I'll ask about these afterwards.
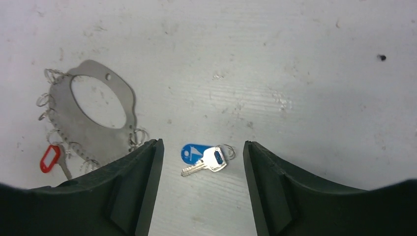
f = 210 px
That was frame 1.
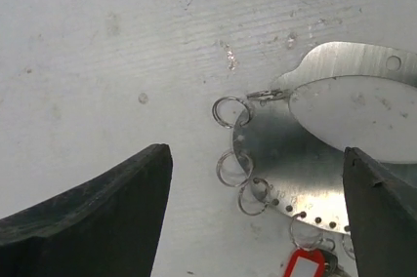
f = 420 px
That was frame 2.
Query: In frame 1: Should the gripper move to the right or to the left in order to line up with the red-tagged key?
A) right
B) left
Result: B)
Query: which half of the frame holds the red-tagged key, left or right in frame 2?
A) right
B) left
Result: A)
